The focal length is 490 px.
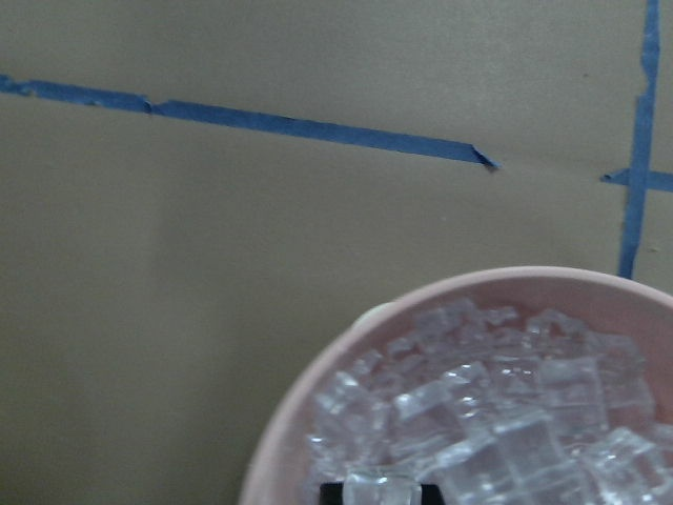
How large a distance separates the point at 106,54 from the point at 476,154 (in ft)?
0.708

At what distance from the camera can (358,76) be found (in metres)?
0.271

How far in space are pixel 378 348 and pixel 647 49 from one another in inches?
8.96

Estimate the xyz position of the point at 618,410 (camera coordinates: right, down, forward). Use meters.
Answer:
(0.118, 0.067, 0.204)

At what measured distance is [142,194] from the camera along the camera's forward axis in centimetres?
26.9

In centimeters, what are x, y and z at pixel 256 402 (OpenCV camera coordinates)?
(-4.4, 8.1, 25.9)

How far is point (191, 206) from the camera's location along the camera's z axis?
0.268 m

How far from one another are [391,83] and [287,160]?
2.84 inches

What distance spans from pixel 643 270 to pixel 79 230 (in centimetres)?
30.7

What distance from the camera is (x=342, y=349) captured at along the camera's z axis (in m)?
0.172

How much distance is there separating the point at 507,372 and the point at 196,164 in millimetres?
192

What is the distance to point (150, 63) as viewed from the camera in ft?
0.901

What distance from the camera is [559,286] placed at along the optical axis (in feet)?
0.589

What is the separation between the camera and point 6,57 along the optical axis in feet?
0.908

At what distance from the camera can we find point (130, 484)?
257mm

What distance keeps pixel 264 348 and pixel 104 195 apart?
0.404 feet

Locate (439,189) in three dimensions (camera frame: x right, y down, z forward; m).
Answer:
(0.055, -0.033, 0.266)

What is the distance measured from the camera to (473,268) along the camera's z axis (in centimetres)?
26.3
